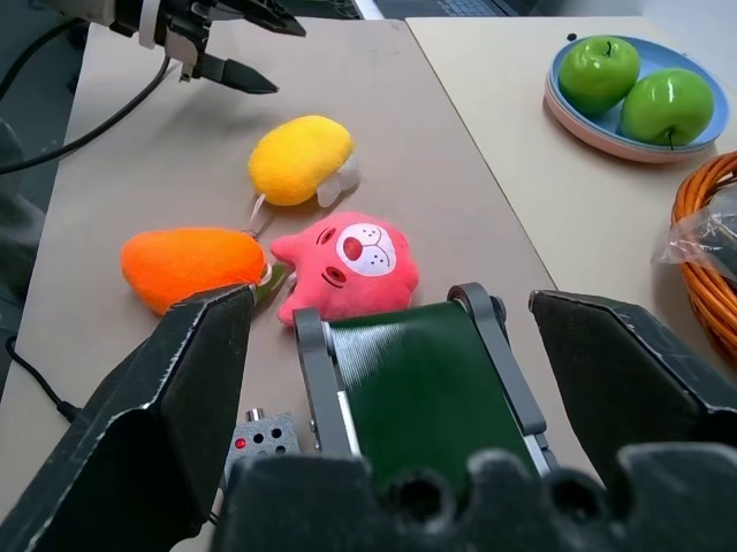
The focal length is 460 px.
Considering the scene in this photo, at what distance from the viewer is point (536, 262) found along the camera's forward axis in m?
0.37

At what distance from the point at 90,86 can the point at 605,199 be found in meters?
0.51

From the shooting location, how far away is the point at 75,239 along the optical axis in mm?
333

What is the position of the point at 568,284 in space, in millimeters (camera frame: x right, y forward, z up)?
(163, 360, -8)

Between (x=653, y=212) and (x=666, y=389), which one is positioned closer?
(x=666, y=389)

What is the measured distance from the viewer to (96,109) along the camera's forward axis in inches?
16.64

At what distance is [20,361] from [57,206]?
13.6 cm

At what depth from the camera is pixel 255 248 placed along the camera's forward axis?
0.30 m

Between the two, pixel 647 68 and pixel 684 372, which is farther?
pixel 647 68

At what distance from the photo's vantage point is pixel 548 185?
1.428ft

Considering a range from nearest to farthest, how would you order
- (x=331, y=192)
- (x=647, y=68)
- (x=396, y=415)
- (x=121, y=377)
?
1. (x=121, y=377)
2. (x=396, y=415)
3. (x=331, y=192)
4. (x=647, y=68)

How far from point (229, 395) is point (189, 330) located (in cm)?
1.8

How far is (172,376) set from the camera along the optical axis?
0.06m

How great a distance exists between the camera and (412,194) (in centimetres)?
40.5

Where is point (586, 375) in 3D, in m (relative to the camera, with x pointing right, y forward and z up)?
(0.040, 0.081, -0.018)

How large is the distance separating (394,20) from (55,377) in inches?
22.93

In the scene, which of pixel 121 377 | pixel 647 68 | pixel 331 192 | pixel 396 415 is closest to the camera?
pixel 121 377

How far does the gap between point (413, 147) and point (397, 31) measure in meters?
0.24

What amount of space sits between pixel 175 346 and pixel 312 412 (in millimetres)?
164

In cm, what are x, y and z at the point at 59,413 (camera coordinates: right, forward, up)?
(-17.4, 25.9, -8.0)

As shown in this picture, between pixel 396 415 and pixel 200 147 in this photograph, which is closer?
pixel 396 415

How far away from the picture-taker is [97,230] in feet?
1.12

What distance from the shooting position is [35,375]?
26.9 centimetres
